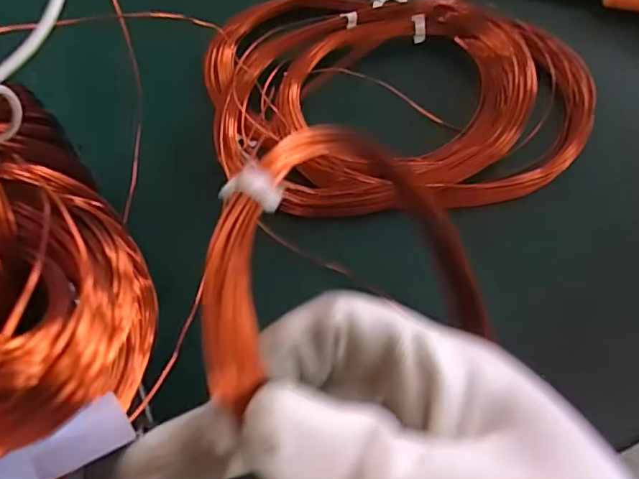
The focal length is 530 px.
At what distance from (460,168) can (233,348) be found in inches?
6.87

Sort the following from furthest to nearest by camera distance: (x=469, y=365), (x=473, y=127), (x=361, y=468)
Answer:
(x=473, y=127) > (x=469, y=365) > (x=361, y=468)

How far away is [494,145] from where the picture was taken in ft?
0.855

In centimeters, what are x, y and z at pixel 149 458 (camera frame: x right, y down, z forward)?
(-4.2, 5.4, 12.9)

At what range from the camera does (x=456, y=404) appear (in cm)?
13.6

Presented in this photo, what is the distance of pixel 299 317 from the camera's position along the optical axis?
0.142 meters

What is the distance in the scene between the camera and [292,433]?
0.116 metres

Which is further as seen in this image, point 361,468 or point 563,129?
point 563,129

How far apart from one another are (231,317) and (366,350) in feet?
0.133

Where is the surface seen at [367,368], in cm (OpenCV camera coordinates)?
(1.3, 3.4, 14.1)

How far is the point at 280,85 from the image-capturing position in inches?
10.81

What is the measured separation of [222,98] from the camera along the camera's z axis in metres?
0.280

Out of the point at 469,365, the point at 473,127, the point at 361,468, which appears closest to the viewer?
the point at 361,468

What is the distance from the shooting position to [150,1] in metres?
0.461

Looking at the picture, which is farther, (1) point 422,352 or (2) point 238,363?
(1) point 422,352

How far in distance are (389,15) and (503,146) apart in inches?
3.77

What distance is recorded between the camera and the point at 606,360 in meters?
0.272

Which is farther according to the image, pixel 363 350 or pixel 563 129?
pixel 563 129

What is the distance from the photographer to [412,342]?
142 millimetres

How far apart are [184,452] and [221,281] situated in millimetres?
45

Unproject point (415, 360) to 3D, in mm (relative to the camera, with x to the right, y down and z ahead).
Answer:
(25, 32, 140)

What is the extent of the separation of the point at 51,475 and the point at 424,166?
198 millimetres
